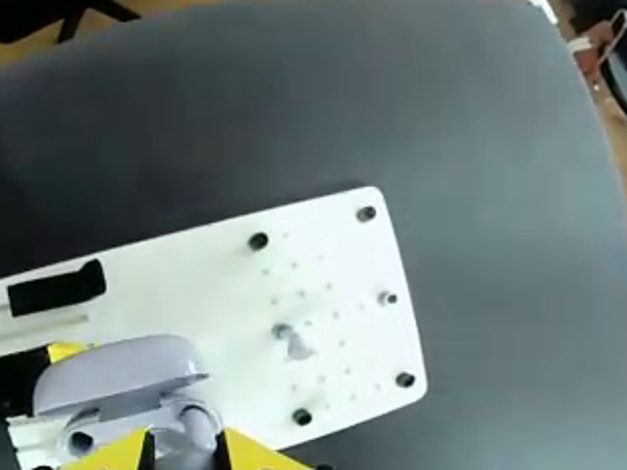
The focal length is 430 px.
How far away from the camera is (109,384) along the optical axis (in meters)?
0.088

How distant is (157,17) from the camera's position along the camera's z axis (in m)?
0.301

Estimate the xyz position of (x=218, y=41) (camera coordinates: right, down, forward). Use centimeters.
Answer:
(-6.7, -15.6, 31.0)

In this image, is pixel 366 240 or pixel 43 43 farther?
pixel 43 43

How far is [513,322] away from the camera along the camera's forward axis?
34.1cm

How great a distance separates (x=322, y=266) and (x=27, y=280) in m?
0.202

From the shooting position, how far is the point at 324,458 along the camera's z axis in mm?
275

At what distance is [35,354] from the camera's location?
106 mm

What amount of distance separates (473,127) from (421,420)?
0.252 meters

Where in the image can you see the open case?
[113, 382]

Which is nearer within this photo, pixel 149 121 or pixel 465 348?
pixel 149 121

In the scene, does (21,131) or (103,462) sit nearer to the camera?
(103,462)

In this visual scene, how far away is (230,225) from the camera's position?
278 millimetres

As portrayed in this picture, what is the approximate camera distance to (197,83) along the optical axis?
11.72 inches

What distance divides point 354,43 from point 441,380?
0.927 ft

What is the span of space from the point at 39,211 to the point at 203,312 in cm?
13.6

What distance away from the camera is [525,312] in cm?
34.8

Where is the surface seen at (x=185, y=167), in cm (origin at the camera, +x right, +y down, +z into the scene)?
(-8.6, -4.8, 28.3)
